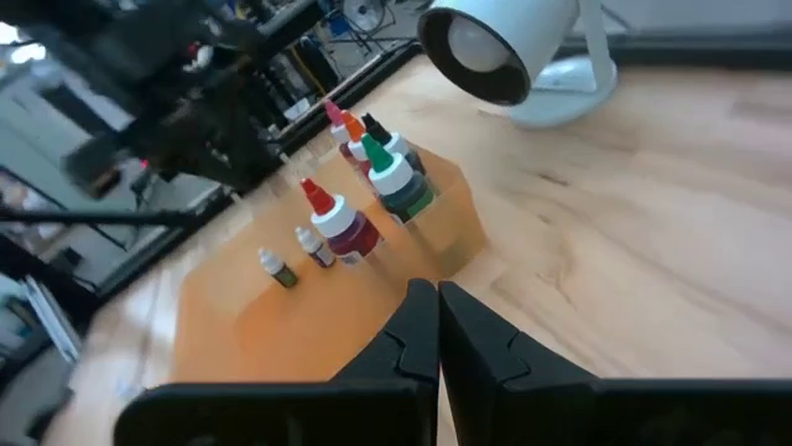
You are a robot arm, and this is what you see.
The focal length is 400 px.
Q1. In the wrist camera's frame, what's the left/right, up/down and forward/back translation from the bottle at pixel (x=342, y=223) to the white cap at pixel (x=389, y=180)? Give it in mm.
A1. Right by 30 millimetres, up by 28 millimetres, forward by 1 millimetre

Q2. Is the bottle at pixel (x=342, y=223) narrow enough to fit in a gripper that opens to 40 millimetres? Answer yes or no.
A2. Yes

